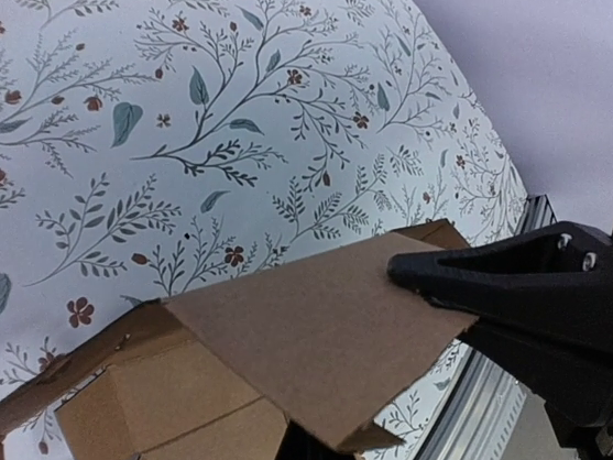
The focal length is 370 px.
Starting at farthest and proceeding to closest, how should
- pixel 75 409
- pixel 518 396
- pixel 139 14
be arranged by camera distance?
pixel 518 396 → pixel 139 14 → pixel 75 409

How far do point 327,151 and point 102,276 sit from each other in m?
0.198

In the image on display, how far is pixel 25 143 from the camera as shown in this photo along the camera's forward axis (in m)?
0.178

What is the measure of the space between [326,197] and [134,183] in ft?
0.481

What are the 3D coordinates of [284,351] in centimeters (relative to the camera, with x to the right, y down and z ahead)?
(-0.5, 2.6, 7.9)

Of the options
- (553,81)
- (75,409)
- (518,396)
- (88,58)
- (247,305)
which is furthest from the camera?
(553,81)

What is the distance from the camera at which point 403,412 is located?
29.8cm

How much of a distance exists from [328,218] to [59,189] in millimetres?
194

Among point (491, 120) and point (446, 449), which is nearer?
point (446, 449)

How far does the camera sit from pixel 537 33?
1.390ft

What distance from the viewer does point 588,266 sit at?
90 millimetres

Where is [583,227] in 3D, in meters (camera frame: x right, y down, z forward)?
(0.102, -0.001, 0.112)

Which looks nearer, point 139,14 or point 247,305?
point 247,305

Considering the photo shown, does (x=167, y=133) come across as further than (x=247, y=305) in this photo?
Yes

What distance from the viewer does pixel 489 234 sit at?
0.431m

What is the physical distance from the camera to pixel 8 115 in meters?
0.173

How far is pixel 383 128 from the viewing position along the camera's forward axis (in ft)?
1.162

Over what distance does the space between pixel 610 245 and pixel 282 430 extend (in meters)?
0.215

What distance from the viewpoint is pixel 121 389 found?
0.546ft

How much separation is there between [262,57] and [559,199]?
22.72 inches

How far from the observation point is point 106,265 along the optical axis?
19.7 cm

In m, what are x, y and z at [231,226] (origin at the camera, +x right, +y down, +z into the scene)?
(-0.050, -0.003, 0.247)

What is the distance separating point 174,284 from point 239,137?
4.51 inches
